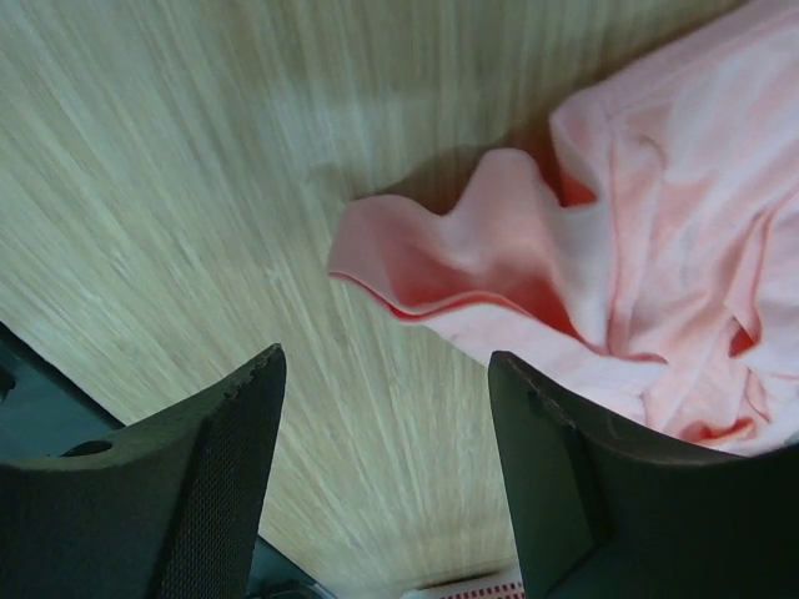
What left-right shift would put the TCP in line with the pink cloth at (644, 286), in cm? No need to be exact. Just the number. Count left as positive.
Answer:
-11
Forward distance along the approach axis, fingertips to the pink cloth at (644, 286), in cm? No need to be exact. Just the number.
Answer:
6
